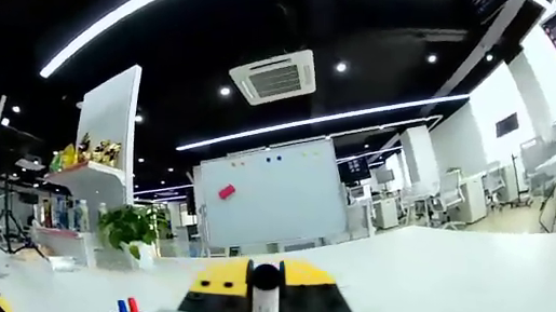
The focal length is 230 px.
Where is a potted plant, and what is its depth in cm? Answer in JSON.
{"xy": [132, 228], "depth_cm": 79.4}
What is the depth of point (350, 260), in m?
0.65
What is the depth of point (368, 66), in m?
3.08
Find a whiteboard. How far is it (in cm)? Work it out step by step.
Pixel: (287, 199)
Edges: (207, 208), (341, 185)
Size in pixels = √((341 - 207)² + (208 - 185)²) = 136 px
True size ≈ 87.1 cm
Depth = focal length × true size / size in pixels = 230 × 87.1 / 136 = 147.3 cm
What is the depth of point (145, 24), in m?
1.92
